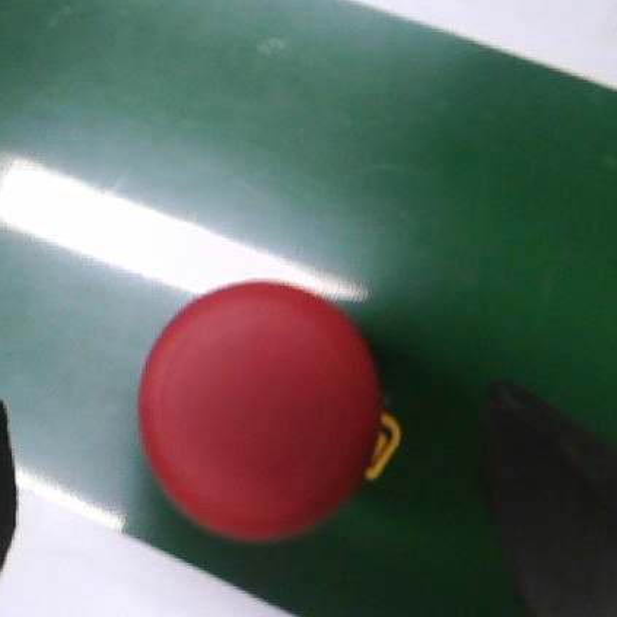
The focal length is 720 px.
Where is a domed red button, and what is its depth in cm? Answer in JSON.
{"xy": [260, 398], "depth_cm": 11.7}
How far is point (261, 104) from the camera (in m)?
0.19
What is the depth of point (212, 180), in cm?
19.1
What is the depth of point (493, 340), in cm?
17.9
